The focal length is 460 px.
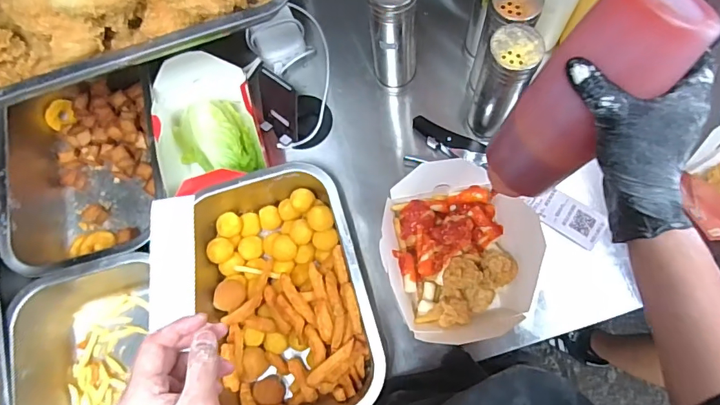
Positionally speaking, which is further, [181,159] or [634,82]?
[181,159]

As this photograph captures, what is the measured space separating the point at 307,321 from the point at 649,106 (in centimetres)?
45.0

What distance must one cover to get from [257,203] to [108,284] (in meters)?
0.24

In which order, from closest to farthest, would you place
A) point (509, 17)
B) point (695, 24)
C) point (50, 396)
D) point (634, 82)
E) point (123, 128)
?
1. point (695, 24)
2. point (634, 82)
3. point (509, 17)
4. point (50, 396)
5. point (123, 128)

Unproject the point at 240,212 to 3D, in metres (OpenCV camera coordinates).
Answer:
(-0.169, 0.013, 0.670)

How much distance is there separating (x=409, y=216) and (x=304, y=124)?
22.7 centimetres

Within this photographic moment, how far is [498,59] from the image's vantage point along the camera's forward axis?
50.9 cm

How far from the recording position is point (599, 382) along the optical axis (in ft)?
4.29

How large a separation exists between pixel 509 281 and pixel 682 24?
13.66 inches

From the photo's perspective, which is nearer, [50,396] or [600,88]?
[600,88]

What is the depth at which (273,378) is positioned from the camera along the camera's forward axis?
622mm

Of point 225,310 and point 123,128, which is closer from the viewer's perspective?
point 225,310

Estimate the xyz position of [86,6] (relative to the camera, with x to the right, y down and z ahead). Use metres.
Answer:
(-0.243, -0.175, 0.417)

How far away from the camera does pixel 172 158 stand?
2.303ft

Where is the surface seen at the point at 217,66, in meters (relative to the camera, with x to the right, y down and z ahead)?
(-0.212, -0.204, 0.696)

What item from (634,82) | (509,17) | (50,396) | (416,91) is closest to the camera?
(634,82)

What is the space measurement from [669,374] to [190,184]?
0.54 metres

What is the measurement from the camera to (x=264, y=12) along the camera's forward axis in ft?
1.50

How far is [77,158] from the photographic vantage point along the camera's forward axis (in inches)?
28.46

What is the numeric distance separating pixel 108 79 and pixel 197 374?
567 millimetres

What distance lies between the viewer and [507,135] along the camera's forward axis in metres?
0.43

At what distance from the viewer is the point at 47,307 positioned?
62.1 cm

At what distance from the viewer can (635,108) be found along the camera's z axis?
13.23 inches
